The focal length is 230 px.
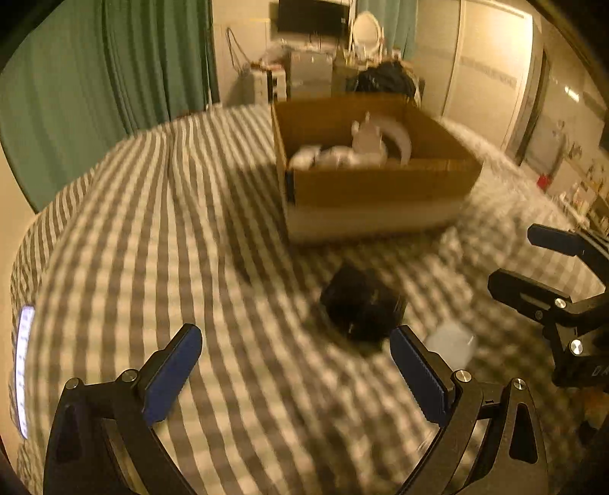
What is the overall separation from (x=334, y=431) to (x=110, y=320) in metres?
0.158

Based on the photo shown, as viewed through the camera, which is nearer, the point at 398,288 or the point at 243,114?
the point at 398,288

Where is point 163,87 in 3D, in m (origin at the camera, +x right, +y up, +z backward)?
(-1.176, 1.536, -1.401)

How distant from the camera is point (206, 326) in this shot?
154mm

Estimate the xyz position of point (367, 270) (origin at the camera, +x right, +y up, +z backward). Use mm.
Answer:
(73, -10, -231)

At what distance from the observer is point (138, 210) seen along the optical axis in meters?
0.182

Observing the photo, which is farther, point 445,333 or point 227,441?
point 445,333

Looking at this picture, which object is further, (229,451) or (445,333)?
(445,333)

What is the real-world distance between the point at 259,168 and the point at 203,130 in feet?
0.549

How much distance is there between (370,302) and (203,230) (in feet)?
0.540

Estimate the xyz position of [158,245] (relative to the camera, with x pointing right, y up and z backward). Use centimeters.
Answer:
(-11.6, 1.2, -17.5)

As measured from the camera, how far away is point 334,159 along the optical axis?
0.240 m

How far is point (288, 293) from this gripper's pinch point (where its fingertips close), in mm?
84

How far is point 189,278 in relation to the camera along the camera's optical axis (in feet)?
0.558

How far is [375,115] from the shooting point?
29.1 centimetres

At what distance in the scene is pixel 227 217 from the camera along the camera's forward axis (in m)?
0.258

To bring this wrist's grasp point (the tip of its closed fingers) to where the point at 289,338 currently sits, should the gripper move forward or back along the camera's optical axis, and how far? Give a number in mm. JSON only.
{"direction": "forward", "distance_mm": 53}

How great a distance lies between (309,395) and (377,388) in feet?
0.179

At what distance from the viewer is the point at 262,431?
11.6 cm

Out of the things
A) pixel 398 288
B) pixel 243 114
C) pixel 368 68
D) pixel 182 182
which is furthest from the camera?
pixel 368 68

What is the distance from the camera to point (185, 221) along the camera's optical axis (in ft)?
0.724

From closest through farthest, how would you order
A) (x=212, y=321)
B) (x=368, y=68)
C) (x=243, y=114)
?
(x=212, y=321), (x=243, y=114), (x=368, y=68)

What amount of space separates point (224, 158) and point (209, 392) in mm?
313

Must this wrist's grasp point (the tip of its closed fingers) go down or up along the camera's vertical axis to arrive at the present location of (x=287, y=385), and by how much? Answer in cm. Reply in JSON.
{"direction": "down", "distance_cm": 5.0}

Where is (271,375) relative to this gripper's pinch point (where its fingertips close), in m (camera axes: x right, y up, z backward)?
(-0.016, -0.043, -0.014)

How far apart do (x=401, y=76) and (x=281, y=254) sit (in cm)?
151.1

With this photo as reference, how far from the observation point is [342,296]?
0.598 ft
